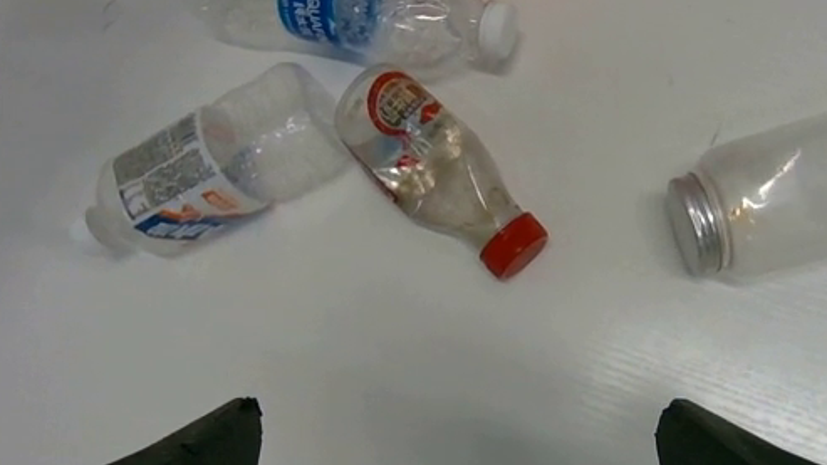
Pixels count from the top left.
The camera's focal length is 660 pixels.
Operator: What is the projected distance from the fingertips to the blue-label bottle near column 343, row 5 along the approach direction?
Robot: 33.3 centimetres.
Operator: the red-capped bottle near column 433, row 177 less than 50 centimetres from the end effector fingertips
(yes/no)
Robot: Yes.
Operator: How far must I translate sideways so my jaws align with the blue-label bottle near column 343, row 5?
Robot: 7.3 centimetres left.
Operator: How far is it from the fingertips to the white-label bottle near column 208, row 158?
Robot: 31.8 centimetres.
